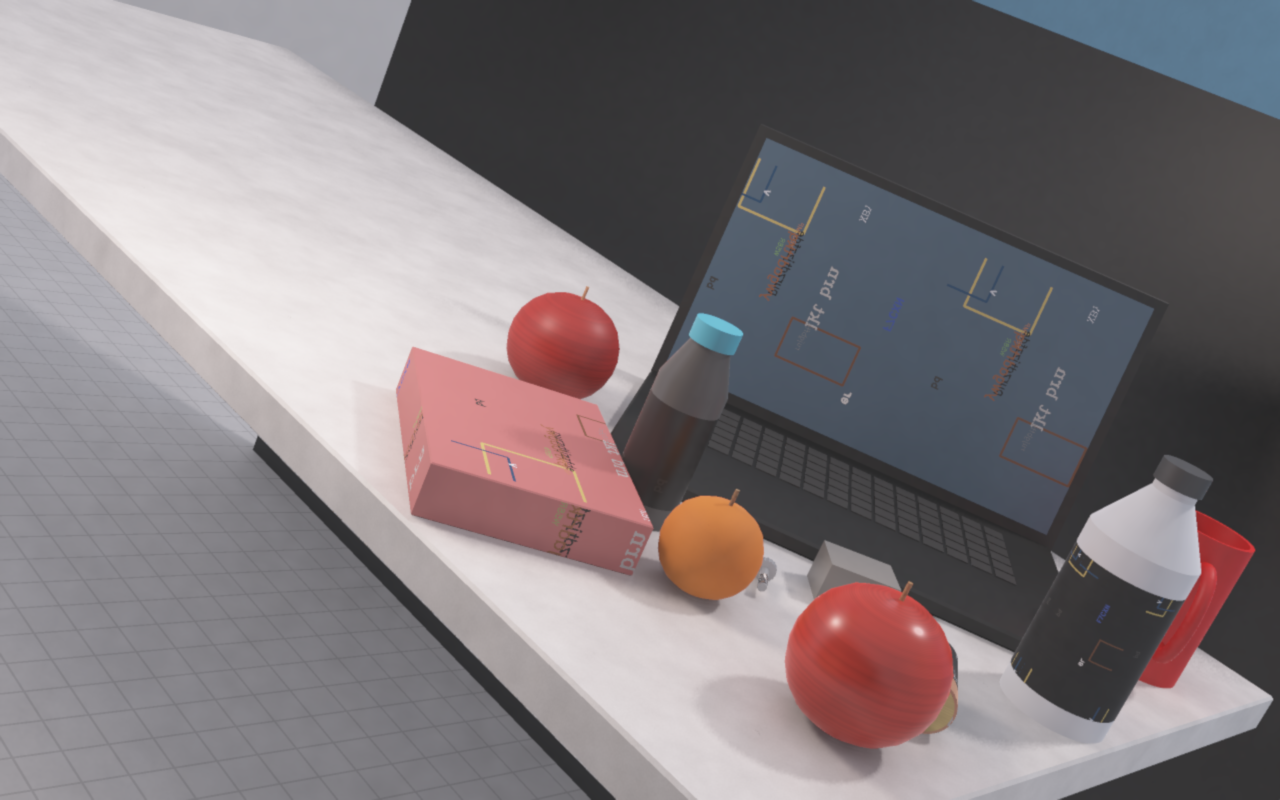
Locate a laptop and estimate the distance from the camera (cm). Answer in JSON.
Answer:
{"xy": [904, 381], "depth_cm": 115.0}

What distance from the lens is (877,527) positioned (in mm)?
1019

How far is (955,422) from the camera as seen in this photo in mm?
1150

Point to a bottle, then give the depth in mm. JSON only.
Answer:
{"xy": [680, 417], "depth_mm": 848}

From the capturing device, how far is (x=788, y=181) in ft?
3.764

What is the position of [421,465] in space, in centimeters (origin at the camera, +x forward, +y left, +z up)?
(76.8, 11.8, -3.6)

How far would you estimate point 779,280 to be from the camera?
1.153 m

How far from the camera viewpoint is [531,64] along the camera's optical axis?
190.4 centimetres

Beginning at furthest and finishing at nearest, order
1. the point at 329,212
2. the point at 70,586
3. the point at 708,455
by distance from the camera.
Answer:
the point at 70,586
the point at 329,212
the point at 708,455

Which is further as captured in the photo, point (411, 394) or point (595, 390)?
point (595, 390)

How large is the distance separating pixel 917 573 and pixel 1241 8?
11.937 feet

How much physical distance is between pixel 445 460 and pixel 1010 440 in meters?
0.562

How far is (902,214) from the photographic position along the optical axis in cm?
114.2

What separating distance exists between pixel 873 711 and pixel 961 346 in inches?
20.73

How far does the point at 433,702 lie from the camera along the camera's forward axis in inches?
71.83

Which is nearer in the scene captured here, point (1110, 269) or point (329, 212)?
point (329, 212)

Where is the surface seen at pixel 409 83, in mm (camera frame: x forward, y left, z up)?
(2075, 338, 464)

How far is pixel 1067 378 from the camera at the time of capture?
1.141m

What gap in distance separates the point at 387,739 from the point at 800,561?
933 millimetres
